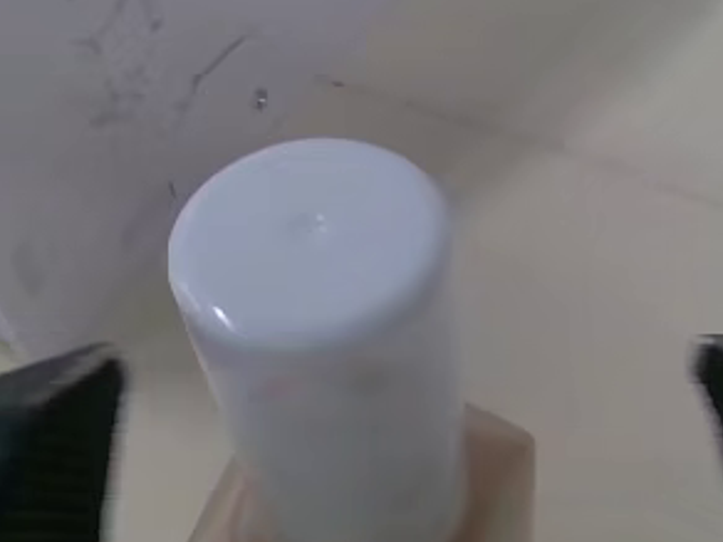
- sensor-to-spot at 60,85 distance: 18 cm
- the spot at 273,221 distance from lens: 8 cm
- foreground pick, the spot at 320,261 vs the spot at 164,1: the spot at 320,261
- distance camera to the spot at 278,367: 8 cm
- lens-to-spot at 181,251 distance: 8 cm
